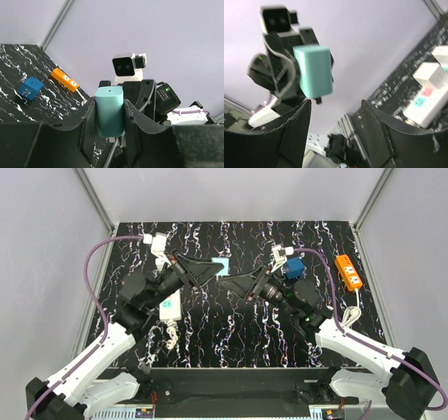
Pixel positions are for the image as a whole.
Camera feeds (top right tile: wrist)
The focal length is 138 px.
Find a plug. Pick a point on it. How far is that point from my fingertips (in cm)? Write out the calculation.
Where the fingertips would meet: pixel (335, 103), depth ≈ 14.9 cm
Plug: pixel (312, 71), depth ≈ 11.4 cm
Ahead = object depth − fingertip depth = 11.4 − 14.9 = -3.5 cm
Right of the fingertips ≈ -1.8 cm
Down from the fingertips ≈ -3.1 cm
Straight-line distance = √(ahead² + right² + down²) = √((-3.5)² + (-1.8)² + (-3.1)²) = 5.0 cm
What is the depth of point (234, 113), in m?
0.737
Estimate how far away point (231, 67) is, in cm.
64.9
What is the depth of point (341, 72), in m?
0.742
